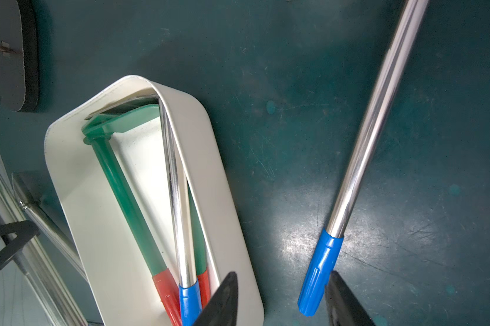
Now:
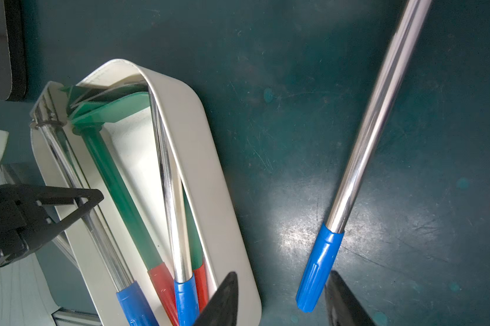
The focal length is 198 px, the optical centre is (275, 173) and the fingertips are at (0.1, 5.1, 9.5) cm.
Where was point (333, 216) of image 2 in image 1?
[333, 221]
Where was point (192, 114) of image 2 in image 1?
[200, 125]
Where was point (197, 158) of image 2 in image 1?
[203, 167]
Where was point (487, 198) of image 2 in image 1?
[478, 203]
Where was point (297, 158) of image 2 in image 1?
[298, 166]
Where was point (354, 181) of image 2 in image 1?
[353, 187]
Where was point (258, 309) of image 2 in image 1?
[260, 314]
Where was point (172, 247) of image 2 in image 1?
[178, 253]
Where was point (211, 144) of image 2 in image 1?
[216, 153]
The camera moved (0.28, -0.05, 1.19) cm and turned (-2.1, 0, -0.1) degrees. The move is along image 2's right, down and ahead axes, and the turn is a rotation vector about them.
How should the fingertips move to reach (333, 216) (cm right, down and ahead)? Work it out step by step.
In image 1: (333, 221)
Lens distortion: small
Corrected for the turn = (333, 221) rotated by (2.1, 0, 0.1) degrees = (332, 213)
Shift in y = 213 - 216 = -3 px, too small to triangulate
Depth ~ 21.2 cm
Right of the camera ~ 6.2 cm
Down from the camera ~ 4.3 cm
Offset = (right, down, depth) - fingertips = (6.2, 4.3, 21.2) - (0.1, 5.1, 9.5) = (6.1, -0.8, 11.7) cm
Would closing now pinch that exact spot? no
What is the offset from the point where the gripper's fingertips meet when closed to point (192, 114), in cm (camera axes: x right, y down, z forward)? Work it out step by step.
In image 1: (200, 125)
Lens distortion: small
Corrected for the turn = (200, 125) rotated by (2.1, 0, 0.1) degrees = (199, 117)
Shift in x = 199 - 192 = 7 px, too small to triangulate
Depth ~ 22.8 cm
Right of the camera ~ -9.6 cm
Down from the camera ~ -6.4 cm
Offset = (right, down, depth) - fingertips = (-9.6, -6.4, 22.8) - (0.1, 5.1, 9.5) = (-9.7, -11.5, 13.3) cm
Would closing now pinch that exact spot? no
